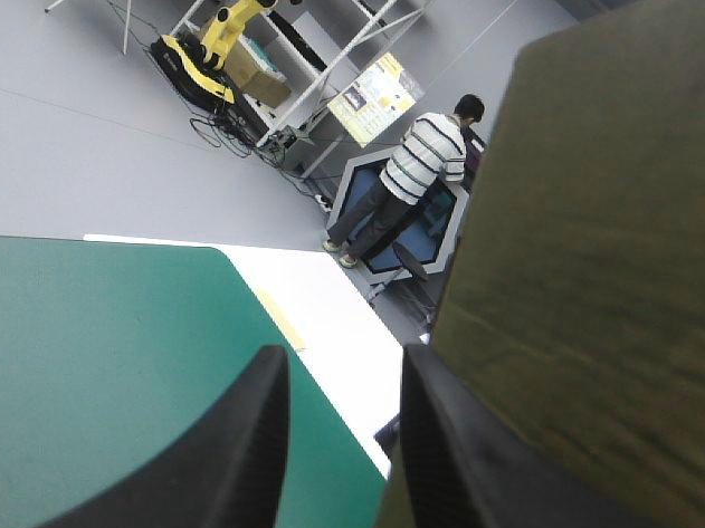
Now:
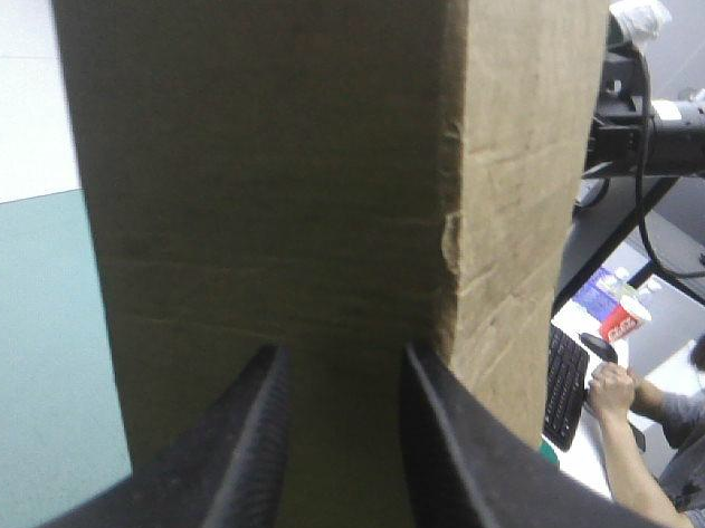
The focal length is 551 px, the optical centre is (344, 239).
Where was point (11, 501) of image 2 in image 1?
out of view
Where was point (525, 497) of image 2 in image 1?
on the gripper
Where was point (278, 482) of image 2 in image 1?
on the gripper
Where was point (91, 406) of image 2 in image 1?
[56, 461]
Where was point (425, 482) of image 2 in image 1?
on the gripper
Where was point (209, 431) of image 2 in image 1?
on the gripper
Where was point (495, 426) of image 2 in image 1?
on the gripper
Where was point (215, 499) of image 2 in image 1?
on the gripper
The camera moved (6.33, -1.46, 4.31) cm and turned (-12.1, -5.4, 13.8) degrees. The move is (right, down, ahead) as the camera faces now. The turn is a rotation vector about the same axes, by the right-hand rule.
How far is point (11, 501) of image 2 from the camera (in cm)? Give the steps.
In image 1: out of view, so can't triangulate
Depth by eye ~ 40.7 cm
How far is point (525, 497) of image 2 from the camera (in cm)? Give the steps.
In image 1: it moves with the camera, so can't triangulate
Depth by eye ~ 6.6 cm
